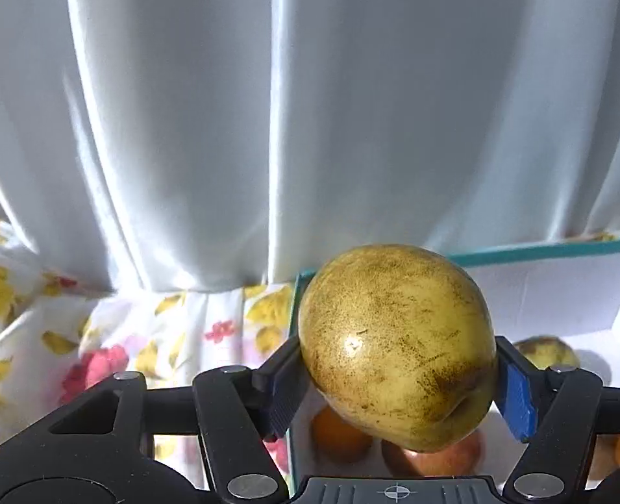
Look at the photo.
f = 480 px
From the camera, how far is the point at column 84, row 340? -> ~17.3 inches
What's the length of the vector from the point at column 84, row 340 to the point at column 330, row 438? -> ~11.2 inches
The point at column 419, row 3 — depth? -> ~12.8 inches
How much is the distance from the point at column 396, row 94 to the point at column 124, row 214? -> ~10.3 inches
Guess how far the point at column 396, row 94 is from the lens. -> ~14.7 inches
